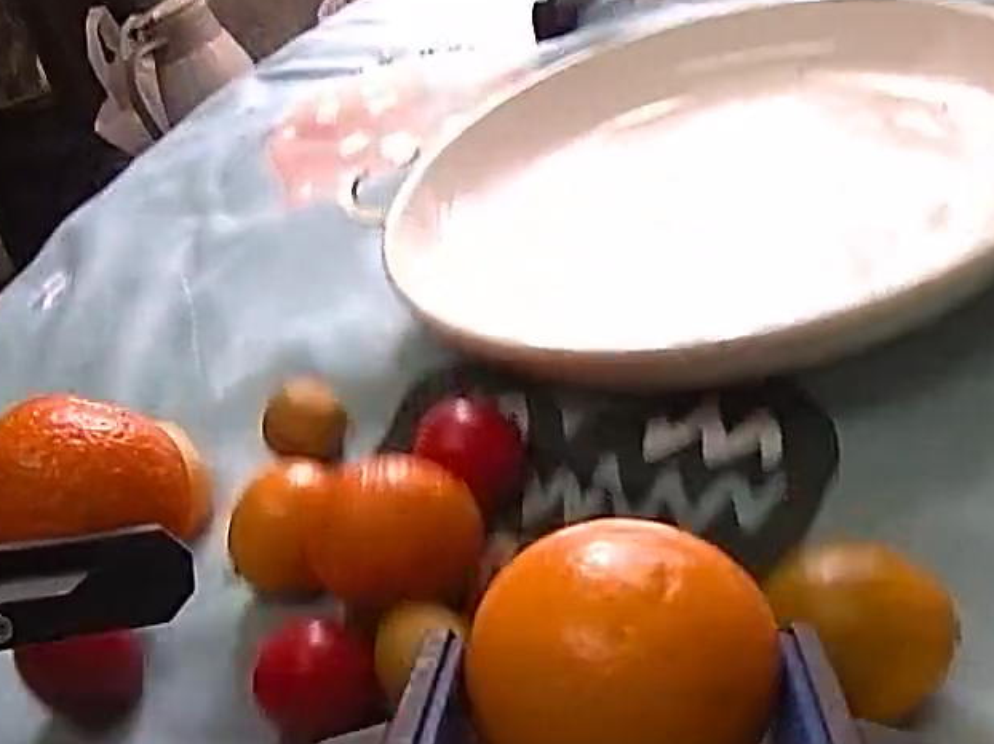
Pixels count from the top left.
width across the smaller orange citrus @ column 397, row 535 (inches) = 1.7
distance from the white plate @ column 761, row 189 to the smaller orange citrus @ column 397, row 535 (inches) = 7.7
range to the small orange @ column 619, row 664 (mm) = 106
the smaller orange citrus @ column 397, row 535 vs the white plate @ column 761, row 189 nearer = smaller orange citrus
